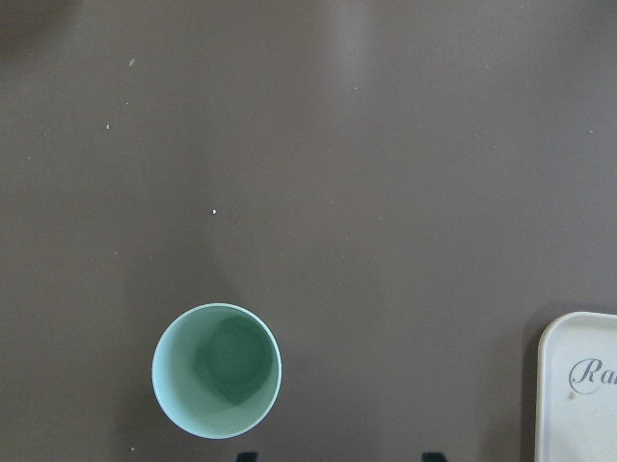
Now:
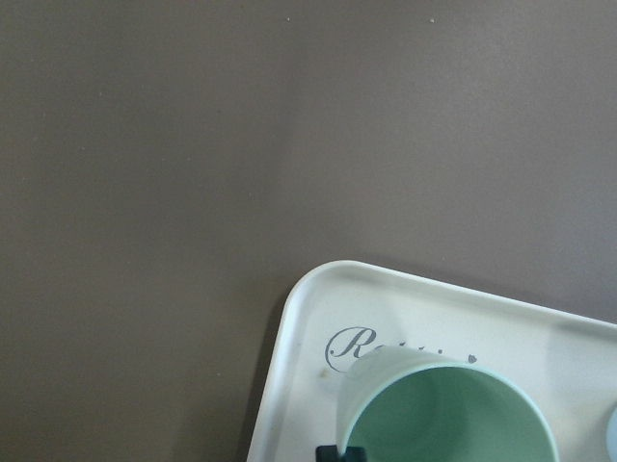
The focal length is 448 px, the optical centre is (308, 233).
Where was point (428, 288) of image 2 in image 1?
out of view
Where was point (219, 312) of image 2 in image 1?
[488, 362]
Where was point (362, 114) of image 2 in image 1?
[556, 205]
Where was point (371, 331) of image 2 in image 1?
[598, 361]
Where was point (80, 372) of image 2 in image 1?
[403, 418]
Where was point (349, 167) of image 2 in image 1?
[556, 245]
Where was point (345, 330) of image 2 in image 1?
[579, 362]
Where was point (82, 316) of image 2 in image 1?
[397, 377]
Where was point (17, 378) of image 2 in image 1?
[362, 428]
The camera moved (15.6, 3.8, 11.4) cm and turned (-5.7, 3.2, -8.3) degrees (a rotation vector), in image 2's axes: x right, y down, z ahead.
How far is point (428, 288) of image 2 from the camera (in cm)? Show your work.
In image 1: out of view, so can't triangulate
Depth ≈ 25.8 cm
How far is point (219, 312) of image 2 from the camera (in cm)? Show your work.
In image 1: (488, 362)
Lens distortion: small
Corrected for the turn = (488, 362) rotated by (5.7, -3.2, 8.3) degrees = (439, 335)
Shift in x = 439 - 219 = 220 px
Pixels from centre = 439 - 308 = 131 px
Depth = (focal length · move right - pixels from centre · move ahead) / shift = (448 · 15.6 - 131 · 11.4) / 220 = (6988.8 - 1493.4) / 220 = 5495.4 / 220 = 25.0 cm
